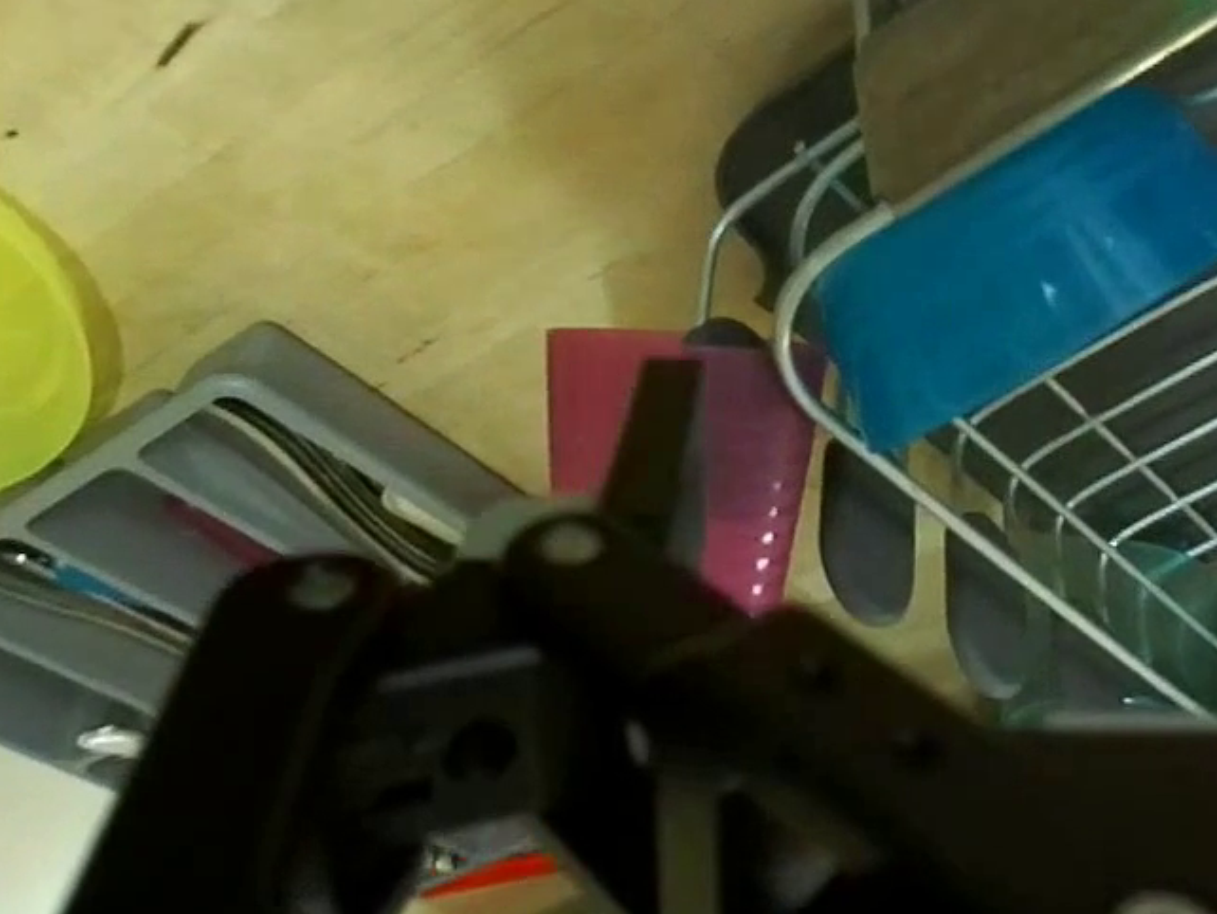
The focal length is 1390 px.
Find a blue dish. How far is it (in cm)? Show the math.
Position in the image: (1037, 256)
Edges: (840, 376), (1216, 148)
Apparent size = √((1216 - 840)² + (376 - 148)²) = 440 px
Physical size ≈ 10.2 cm
Depth = focal length × physical size / apparent size = 1390 × 10.2 / 440 = 32.2 cm
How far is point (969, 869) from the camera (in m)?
0.072
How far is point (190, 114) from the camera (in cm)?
42.9
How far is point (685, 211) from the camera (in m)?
0.467
